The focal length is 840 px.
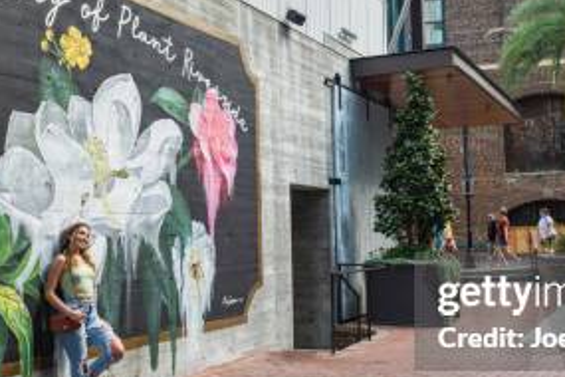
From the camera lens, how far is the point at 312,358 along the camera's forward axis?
1124 centimetres

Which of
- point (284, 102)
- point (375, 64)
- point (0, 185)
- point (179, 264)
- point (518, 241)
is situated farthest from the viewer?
point (518, 241)

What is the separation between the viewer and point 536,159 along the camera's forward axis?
3372 centimetres

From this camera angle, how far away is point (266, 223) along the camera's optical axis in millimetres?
11808

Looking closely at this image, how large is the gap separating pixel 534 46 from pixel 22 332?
2411 cm

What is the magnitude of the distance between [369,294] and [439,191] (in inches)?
93.6

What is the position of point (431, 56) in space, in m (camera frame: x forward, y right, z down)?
(14.33, 2.55, -2.26)

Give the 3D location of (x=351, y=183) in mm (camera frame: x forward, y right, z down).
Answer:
(15393, 1277, -93)

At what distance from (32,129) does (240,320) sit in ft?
15.2

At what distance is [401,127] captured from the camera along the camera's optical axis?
625 inches

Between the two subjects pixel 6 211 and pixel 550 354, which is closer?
pixel 6 211

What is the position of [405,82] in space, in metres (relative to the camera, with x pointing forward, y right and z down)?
(15.54, 2.29, -1.97)

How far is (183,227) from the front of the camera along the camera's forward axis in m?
9.66

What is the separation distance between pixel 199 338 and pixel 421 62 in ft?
22.8

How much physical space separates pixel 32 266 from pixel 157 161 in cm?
241

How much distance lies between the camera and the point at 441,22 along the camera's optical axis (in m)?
36.4

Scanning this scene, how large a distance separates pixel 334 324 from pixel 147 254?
5851 millimetres

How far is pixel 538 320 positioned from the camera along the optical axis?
14620mm

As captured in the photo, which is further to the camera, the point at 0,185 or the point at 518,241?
the point at 518,241

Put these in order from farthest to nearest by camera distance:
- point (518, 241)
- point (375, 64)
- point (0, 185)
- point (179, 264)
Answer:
point (518, 241) → point (375, 64) → point (179, 264) → point (0, 185)

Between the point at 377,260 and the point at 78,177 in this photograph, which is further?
the point at 377,260

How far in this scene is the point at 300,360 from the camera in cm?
1103

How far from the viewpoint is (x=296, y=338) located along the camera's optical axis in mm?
14051
